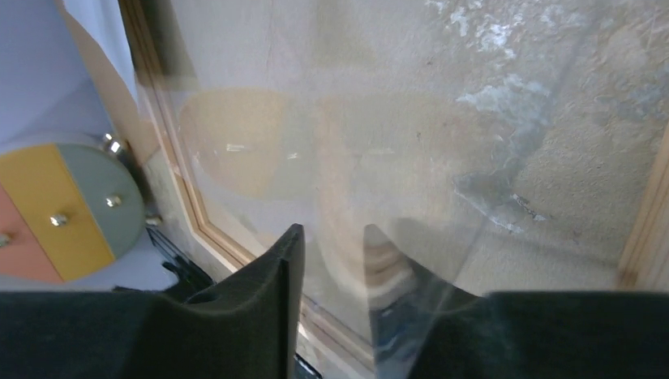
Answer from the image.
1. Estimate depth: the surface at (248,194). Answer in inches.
12.5 inches
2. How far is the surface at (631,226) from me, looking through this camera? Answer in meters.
0.109 meters
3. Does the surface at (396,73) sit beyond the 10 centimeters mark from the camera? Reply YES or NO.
YES
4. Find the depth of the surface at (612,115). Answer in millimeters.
102 millimeters
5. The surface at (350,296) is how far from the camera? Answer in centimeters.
25.5 centimeters
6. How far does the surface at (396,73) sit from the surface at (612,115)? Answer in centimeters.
8.0 centimeters
